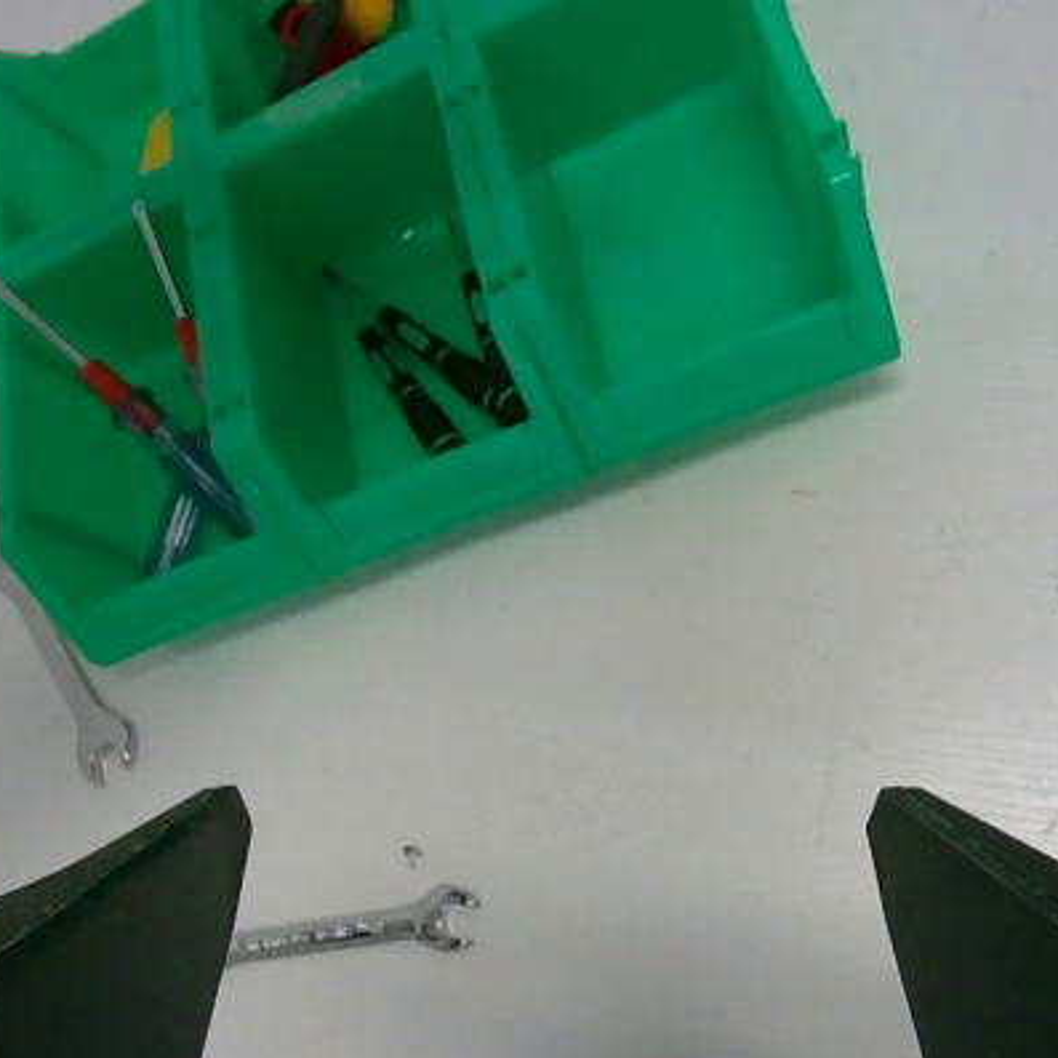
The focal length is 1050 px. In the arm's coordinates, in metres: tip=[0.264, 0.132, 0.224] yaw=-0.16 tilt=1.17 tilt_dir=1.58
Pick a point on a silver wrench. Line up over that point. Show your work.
Silver wrench: pixel (105, 731)
Where the gripper would land: (819, 900)
Offset right in the image ≈ -0.319 m
Offset up in the image ≈ 0.084 m
Image right, in the arm's axes = (cos(yaw), sin(yaw)) = (cos(-0.16), sin(-0.16)) = (0.987, -0.159)
Image up, in the arm's axes = (-sin(yaw), cos(yaw)) = (0.159, 0.987)
Move = offset right · image right + offset up · image up = -0.319 · (0.987, -0.159) + 0.084 · (0.159, 0.987) = (-0.301, 0.134) m
Goal = tip + move = (0.264, 0.132) + (-0.301, 0.134) = (-0.037, 0.266) m
Distance to move = √((-0.301)² + 0.134²) = 0.329 m
Lined up before the move (within 0.02 m)? 0.329 ≥ 0.02, so no
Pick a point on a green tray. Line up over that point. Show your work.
Green tray: pixel (648, 187)
Where the gripper would land: (819, 900)
Offset right in the image ≈ -0.048 m
Offset up in the image ≈ 0.299 m
Image right, in the arm's axes = (cos(yaw), sin(yaw)) = (cos(-0.16), sin(-0.16)) = (0.987, -0.159)
Image up, in the arm's axes = (-sin(yaw), cos(yaw)) = (0.159, 0.987)
Move = offset right · image right + offset up · image up = -0.048 · (0.987, -0.159) + 0.299 · (0.159, 0.987) = (0.000, 0.303) m
Goal = tip + move = (0.264, 0.132) + (0.000, 0.303) = (0.264, 0.435) m
Distance to move = √(0.000² + 0.303²) = 0.303 m
Lined up before the move (within 0.02 m)? 0.303 ≥ 0.02, so no
